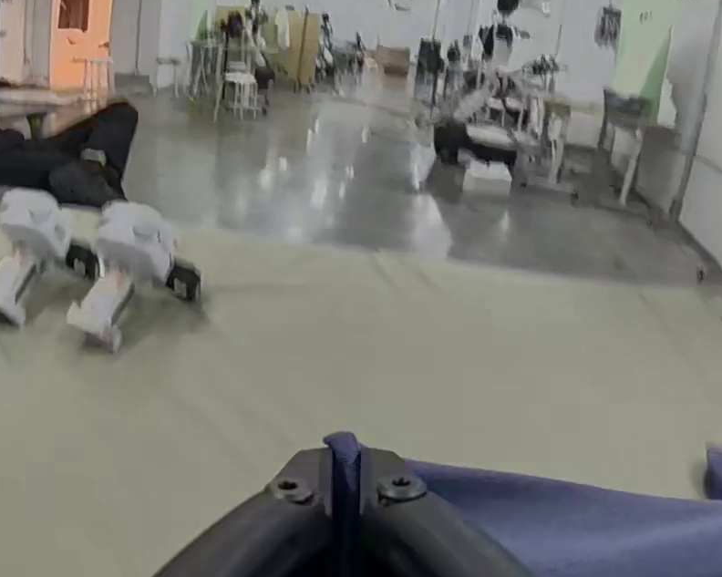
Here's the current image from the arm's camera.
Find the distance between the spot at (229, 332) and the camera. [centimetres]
About 75.4 centimetres from the camera.
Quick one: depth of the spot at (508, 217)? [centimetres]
That's 315.9 centimetres.
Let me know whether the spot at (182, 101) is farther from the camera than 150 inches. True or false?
true
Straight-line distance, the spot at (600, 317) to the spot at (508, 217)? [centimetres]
Roughly 232.9 centimetres.
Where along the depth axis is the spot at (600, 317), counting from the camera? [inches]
Close to 36.7 inches.
